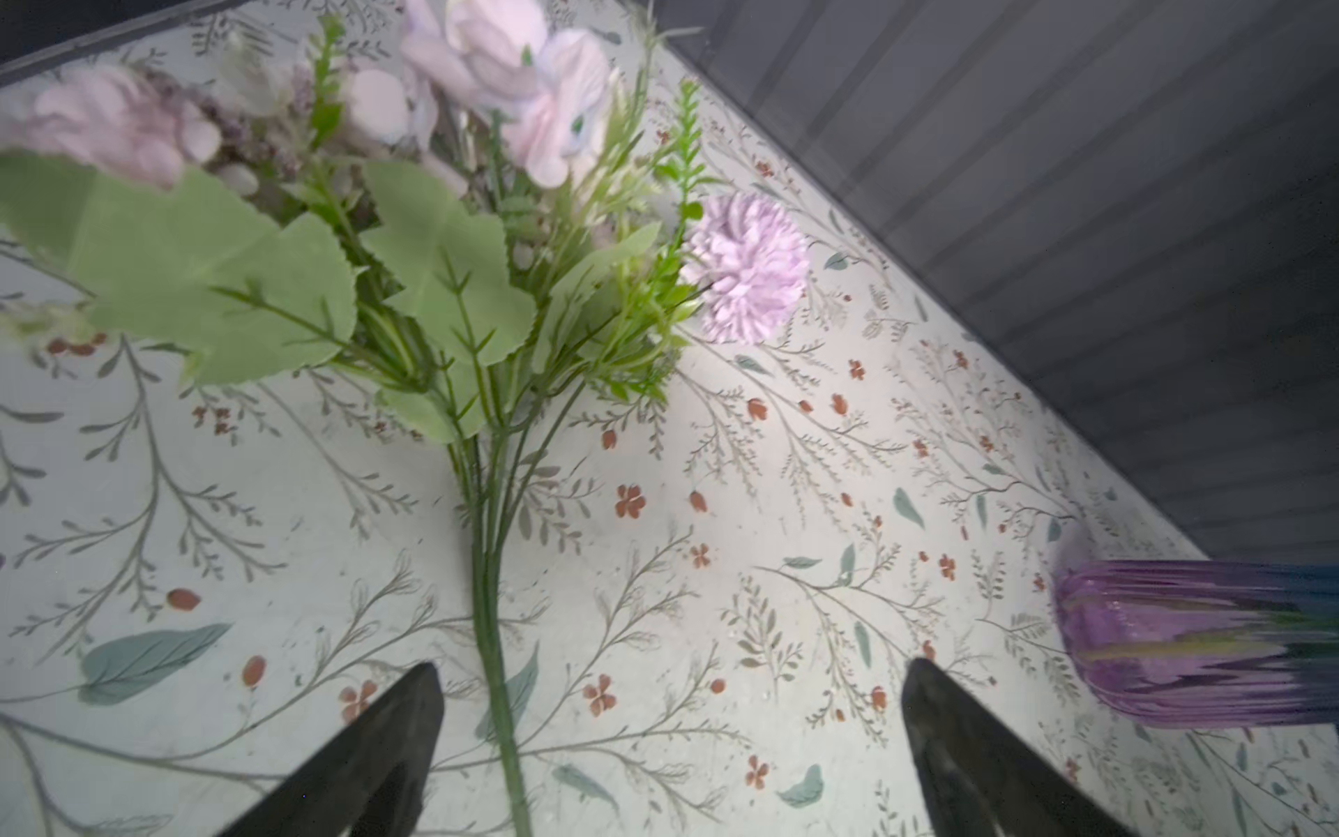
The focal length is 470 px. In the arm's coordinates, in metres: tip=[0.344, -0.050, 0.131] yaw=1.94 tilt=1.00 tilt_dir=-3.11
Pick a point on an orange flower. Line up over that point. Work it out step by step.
Orange flower: at (602, 702)
Going straight down, the gripper lands at: (532, 679)
Offset right in the image ≈ 0.030 m
Offset up in the image ≈ -0.009 m
Image right, in the arm's axes = (cos(yaw), sin(yaw)) = (cos(1.94), sin(1.94)) = (-0.361, 0.933)
Image up, in the arm's axes = (-sin(yaw), cos(yaw)) = (-0.933, -0.361)
Move = offset right × image right + offset up × image up = 0.030 × (-0.361, 0.933) + (-0.009) × (-0.933, -0.361) = (-0.002, 0.031) m
New position = tip + move = (0.344, -0.050) + (-0.002, 0.031) = (0.342, -0.019) m
Length of the move = √((-0.002)² + 0.031²) = 0.031 m
Lined up before moving (within 0.02 m)? 0.031 ≥ 0.02, so no
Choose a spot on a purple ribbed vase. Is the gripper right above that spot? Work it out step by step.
Purple ribbed vase: at (1197, 643)
Going straight down, the gripper lands at: (532, 679)
Offset right in the image ≈ 0.400 m
Offset up in the image ≈ 0.010 m
Image right, in the arm's axes = (cos(yaw), sin(yaw)) = (cos(1.94), sin(1.94)) = (-0.361, 0.933)
Image up, in the arm's axes = (-sin(yaw), cos(yaw)) = (-0.933, -0.361)
Move = offset right × image right + offset up × image up = 0.400 × (-0.361, 0.933) + 0.010 × (-0.933, -0.361) = (-0.154, 0.370) m
New position = tip + move = (0.344, -0.050) + (-0.154, 0.370) = (0.190, 0.320) m
Length of the move = √((-0.154)² + 0.370²) = 0.401 m
Lined up (within 0.02 m)? 0.401 ≥ 0.02, so no
